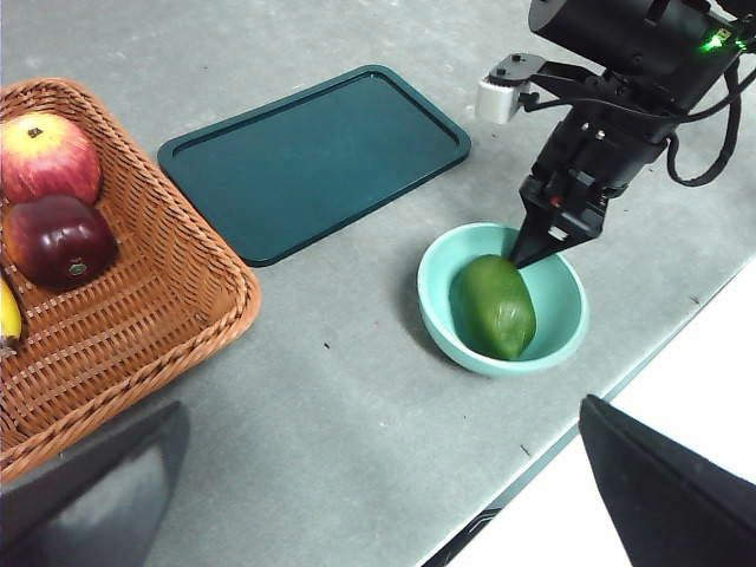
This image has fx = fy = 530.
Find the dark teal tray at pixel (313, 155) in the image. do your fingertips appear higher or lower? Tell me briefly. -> In the image, the fingertips appear lower than the dark teal tray at pixel (313, 155).
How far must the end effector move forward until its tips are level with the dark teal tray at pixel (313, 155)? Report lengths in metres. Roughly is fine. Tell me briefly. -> Around 0.41 metres forward.
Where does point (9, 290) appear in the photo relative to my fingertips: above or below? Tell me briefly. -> Point (9, 290) appears above the fingertips in the photo.
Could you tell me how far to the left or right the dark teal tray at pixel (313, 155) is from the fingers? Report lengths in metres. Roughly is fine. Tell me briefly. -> Around 0.07 metres left.
